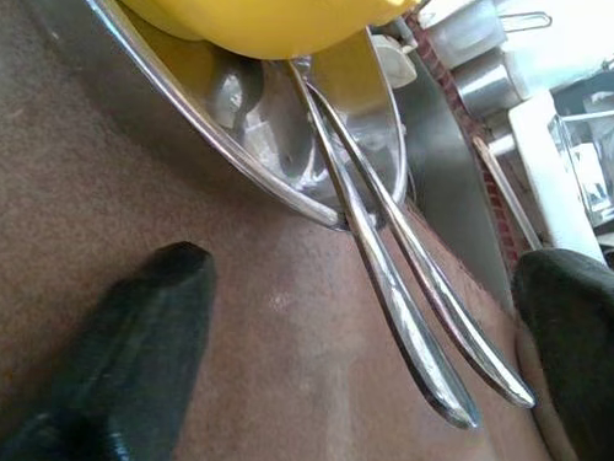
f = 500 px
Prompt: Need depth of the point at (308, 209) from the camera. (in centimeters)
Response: about 10.6 centimeters

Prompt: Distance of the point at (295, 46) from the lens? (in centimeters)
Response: about 11.6 centimeters

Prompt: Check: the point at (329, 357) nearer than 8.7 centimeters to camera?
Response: no

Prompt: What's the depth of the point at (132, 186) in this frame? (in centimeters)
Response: about 10.8 centimeters

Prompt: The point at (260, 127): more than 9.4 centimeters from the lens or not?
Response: yes

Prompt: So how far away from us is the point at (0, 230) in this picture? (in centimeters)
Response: about 8.2 centimeters

